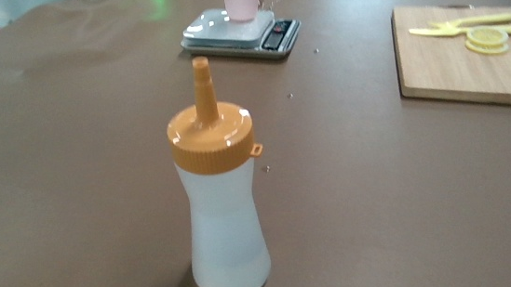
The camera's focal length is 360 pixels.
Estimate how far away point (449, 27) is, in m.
0.622
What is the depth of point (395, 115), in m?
0.482
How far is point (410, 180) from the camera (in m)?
0.392
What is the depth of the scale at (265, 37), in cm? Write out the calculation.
Actual span ≈ 20.3 cm
Edges: (186, 29), (296, 36)
Apparent span = √((296 − 186)² + (36 − 29)²) = 110 px
Depth = focal length × actual span / apparent span = 360 × 20.3 / 110 = 66.4 cm
